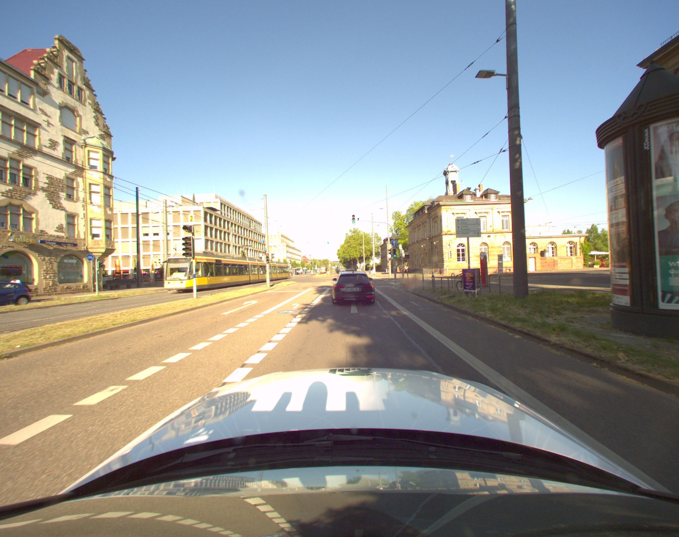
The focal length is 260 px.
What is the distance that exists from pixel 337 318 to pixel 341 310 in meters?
1.75

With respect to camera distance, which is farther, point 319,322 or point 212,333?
point 319,322

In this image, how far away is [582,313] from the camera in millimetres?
6964

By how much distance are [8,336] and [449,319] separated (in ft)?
36.3

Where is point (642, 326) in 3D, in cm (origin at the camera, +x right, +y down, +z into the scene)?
(581, 110, 489)

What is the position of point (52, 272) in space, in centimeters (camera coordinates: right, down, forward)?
(-2585, 34, 2464)

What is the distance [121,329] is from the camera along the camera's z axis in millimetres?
7198

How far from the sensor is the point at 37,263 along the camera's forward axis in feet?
77.2

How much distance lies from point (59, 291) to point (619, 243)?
123ft

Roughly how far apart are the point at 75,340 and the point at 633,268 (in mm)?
11845

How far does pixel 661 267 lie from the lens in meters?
4.71

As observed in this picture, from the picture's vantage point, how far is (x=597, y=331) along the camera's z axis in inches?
207

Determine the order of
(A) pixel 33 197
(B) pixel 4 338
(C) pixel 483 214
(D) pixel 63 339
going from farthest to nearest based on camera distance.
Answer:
(C) pixel 483 214 → (A) pixel 33 197 → (B) pixel 4 338 → (D) pixel 63 339

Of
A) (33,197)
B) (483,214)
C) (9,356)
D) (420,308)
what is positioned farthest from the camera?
(483,214)

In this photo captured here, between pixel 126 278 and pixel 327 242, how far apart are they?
6376 cm

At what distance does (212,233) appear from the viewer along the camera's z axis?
7627cm

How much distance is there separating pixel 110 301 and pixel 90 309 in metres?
4.78

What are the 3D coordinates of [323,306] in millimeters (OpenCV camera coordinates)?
(-614, 1549, 10824)

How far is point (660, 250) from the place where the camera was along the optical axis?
4715mm

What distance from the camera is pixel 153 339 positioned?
6.06m

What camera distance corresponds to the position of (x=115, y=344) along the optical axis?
5761mm

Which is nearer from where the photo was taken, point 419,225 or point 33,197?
point 33,197
